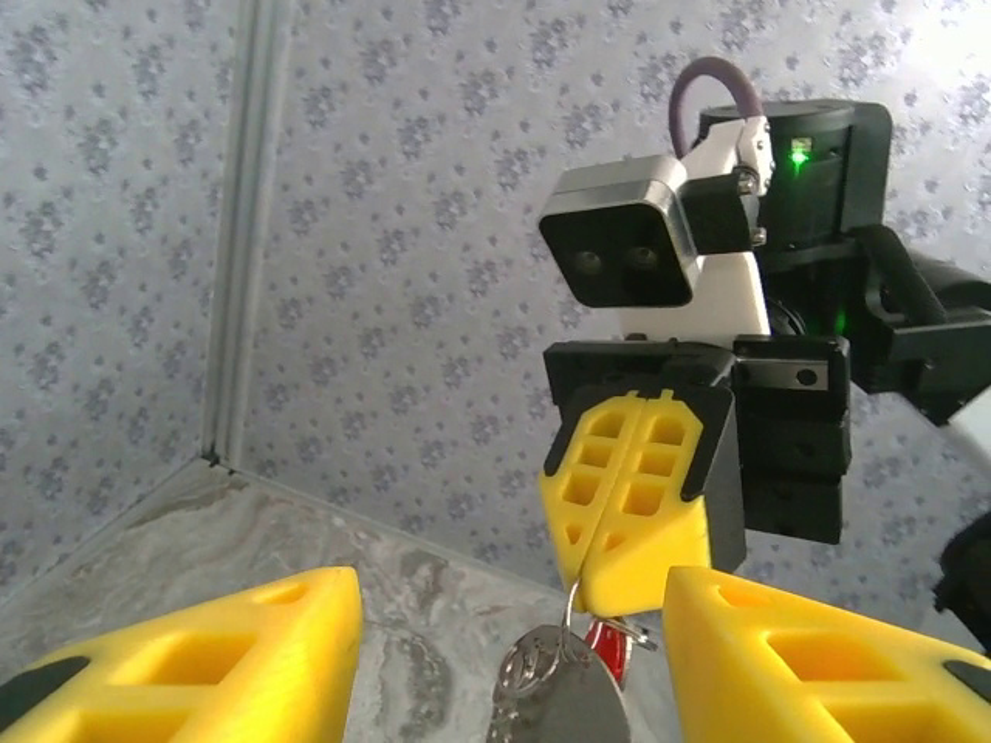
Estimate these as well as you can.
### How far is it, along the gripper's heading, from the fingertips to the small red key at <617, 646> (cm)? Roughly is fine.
5 cm

